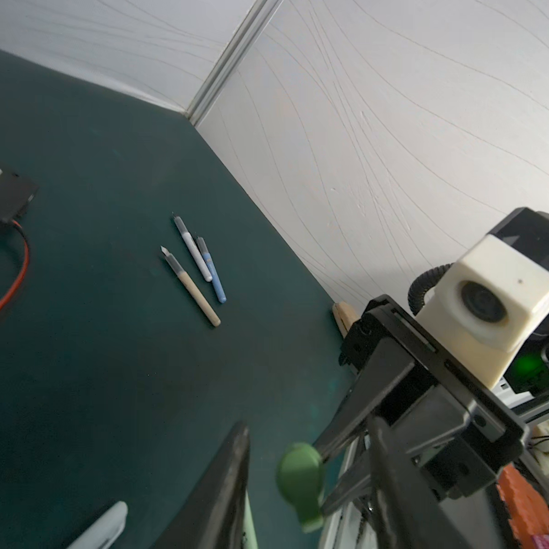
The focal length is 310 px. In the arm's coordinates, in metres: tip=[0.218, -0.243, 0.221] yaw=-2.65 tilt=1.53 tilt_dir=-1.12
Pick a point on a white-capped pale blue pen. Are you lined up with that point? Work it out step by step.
White-capped pale blue pen: pixel (180, 225)
Where the gripper would land if lowered vertically: below the picture
Error right in the picture ≈ -0.070 m
Error up in the picture ≈ 0.380 m
Picture right, in the arm's axes = (cos(yaw), sin(yaw)) = (cos(-2.65), sin(-2.65)) = (-0.882, -0.472)
Picture up, in the arm's axes = (-sin(yaw), cos(yaw)) = (0.472, -0.882)
Move = error right × picture right + error up × picture up = -0.070 × (-0.882, -0.472) + 0.380 × (0.472, -0.882) = (0.241, -0.302) m
Target = tip + move = (0.218, -0.243) + (0.241, -0.302) = (0.459, -0.545) m
Distance to move = √(0.241² + (-0.302)²) = 0.386 m
Lined up (within 0.02 m)? 0.386 ≥ 0.02, so no
